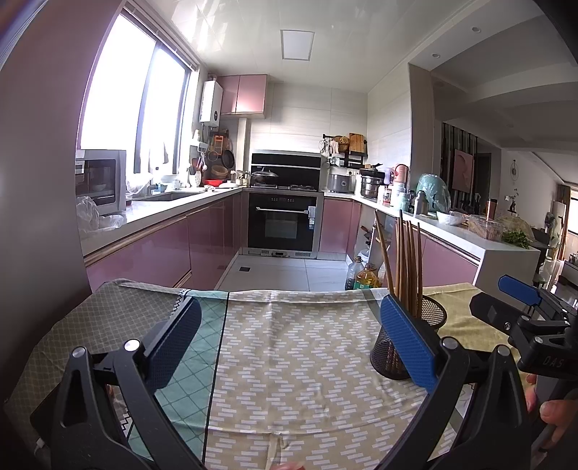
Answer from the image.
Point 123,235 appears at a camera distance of 0.549 m.
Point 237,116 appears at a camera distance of 2.532 m.
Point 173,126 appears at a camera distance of 1.895 m.
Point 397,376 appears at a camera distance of 0.229 m.
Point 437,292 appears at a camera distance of 0.453 m.
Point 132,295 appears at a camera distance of 0.343 m.
